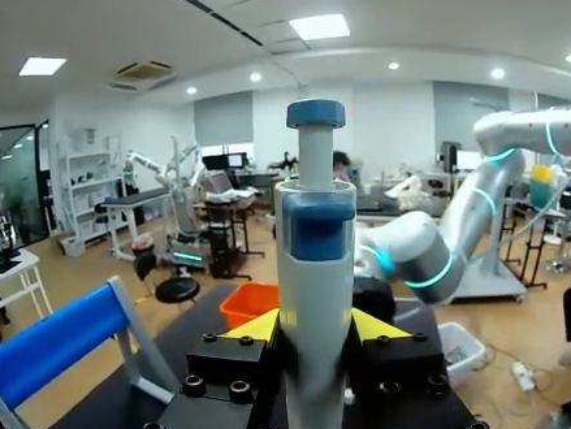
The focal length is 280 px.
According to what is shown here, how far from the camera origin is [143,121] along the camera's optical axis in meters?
4.899

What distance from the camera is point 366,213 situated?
178.0cm

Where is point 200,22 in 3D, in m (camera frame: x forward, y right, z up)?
(2.286, -0.941, 1.983)

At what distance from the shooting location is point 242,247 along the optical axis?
3387 mm

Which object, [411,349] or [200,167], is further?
[200,167]

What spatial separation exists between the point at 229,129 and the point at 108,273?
13.324ft

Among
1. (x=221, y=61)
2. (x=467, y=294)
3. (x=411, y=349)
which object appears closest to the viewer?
(x=411, y=349)

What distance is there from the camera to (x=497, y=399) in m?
0.856

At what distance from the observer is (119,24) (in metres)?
1.861

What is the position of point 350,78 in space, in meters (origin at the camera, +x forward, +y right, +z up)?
(4.763, 1.208, 2.625)

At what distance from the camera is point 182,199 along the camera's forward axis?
288.1 centimetres

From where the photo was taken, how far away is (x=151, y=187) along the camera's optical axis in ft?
17.077

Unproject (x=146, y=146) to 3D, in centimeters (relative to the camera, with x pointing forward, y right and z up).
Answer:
(503.8, -287.8, 136.5)

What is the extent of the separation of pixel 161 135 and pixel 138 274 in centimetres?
472.6

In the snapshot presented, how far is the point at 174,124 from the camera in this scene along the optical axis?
573.9 cm

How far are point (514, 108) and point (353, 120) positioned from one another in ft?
11.437

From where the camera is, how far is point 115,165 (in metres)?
4.349

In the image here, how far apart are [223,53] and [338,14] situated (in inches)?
71.94

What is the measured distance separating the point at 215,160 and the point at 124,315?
228.26 inches

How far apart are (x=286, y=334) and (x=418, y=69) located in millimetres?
4971

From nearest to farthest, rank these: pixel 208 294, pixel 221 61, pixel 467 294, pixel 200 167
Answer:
pixel 208 294 → pixel 467 294 → pixel 200 167 → pixel 221 61

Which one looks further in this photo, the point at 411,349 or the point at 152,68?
the point at 152,68
